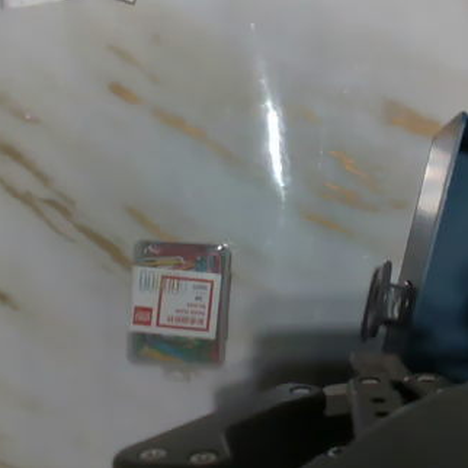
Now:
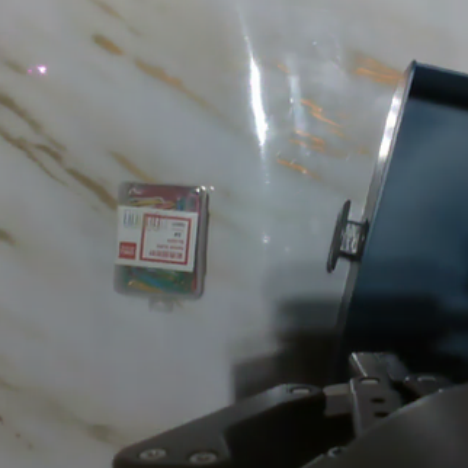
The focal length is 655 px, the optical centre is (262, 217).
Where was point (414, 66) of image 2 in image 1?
[465, 118]
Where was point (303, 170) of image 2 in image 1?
[333, 227]
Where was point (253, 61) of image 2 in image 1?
[279, 111]
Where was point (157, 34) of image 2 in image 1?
[177, 82]
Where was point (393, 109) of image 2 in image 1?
[432, 162]
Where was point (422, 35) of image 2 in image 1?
[460, 83]
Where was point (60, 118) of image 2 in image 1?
[70, 171]
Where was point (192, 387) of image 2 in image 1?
hidden
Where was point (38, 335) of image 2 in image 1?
[41, 409]
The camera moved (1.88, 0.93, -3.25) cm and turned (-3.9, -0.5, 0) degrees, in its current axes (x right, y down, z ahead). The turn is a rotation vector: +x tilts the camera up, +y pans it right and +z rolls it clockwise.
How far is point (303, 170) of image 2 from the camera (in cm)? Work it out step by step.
Match in image 1: (333, 227)
Lens distortion: small
Corrected for the turn = (333, 227) rotated by (3.9, 0.5, 0) degrees = (339, 182)
Parallax in x = 339 - 303 = 36 px
Pixels from centre = 339 - 262 = 77 px
Depth = (focal length · move right - pixels from centre · move ahead) / parallax = (655 · 1.88 - 77 · (-3.25)) / 36 = (1231.4 - (-250.25)) / 36 = 1481.65 / 36 = 41.2 cm
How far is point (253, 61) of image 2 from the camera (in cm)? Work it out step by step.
Match in image 1: (279, 111)
Lens distortion: small
Corrected for the turn = (279, 111) rotated by (3.9, 0.5, 0) degrees = (285, 65)
Parallax in x = 285 - 253 = 32 px
Pixels from centre = 285 - 262 = 23 px
Depth = (focal length · move right - pixels from centre · move ahead) / parallax = (655 · 1.88 - 23 · (-3.25)) / 32 = (1231.4 - (-74.75)) / 32 = 1306.15 / 32 = 40.8 cm
